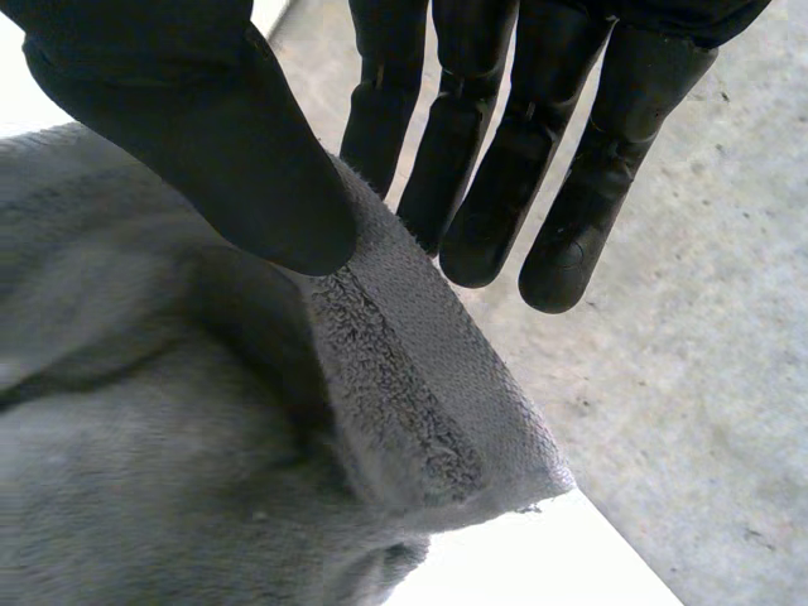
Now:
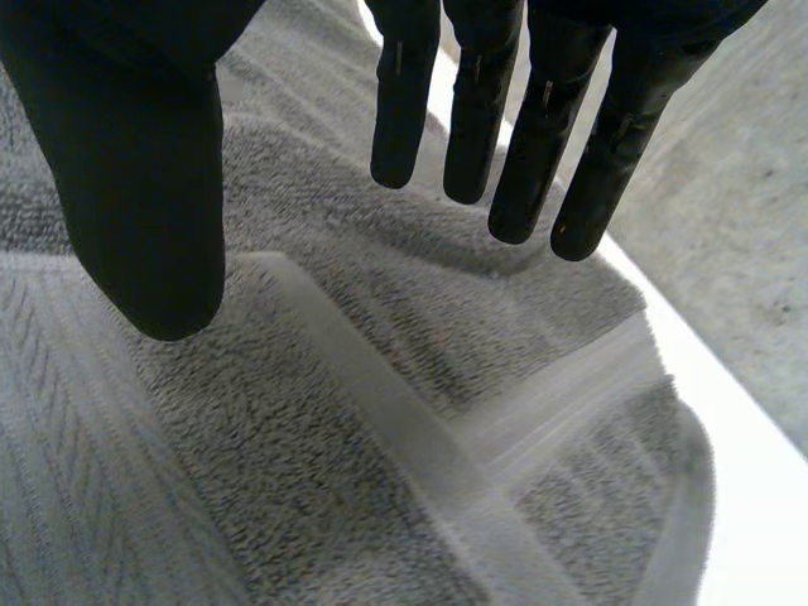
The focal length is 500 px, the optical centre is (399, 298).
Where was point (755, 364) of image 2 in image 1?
[569, 450]
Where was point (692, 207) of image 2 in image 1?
[509, 319]
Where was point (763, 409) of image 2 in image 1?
[579, 488]
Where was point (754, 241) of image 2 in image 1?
[557, 348]
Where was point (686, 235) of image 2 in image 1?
[507, 343]
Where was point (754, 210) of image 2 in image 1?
[554, 322]
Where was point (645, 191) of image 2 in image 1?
[472, 304]
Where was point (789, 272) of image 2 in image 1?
[584, 373]
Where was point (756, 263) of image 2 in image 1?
[561, 366]
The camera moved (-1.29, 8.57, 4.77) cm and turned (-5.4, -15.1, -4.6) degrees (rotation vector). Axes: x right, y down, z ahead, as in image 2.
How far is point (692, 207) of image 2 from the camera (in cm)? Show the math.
Same point in image 1: (509, 319)
Lens distortion: small
With the camera's turn undone = (509, 319) rotated by (5.4, 15.1, 4.6) degrees = (659, 287)
Shift in y = 287 − 207 = 80 px
Pixels from centre = 287 − 298 = -11 px
Depth = (focal length × move down − pixels from centre × move ahead) ÷ shift = (500 × 8.57 − (-11) × 4.77) ÷ 80 = (4285 − (-52.47)) ÷ 80 = 4337.47 ÷ 80 = 54.2 cm
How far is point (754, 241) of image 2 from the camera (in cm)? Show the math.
Same point in image 1: (557, 348)
Lens distortion: small
With the camera's turn undone = (557, 348) rotated by (5.4, 15.1, 4.6) degrees = (714, 324)
Shift in y = 324 − 241 = 83 px
Pixels from centre = 324 − 298 = 26 px
Depth = (focal length × move down − pixels from centre × move ahead) ÷ shift = (500 × 8.57 − 26 × 4.77) ÷ 83 = (4285 − 124.02) ÷ 83 = 4160.98 ÷ 83 = 50.1 cm
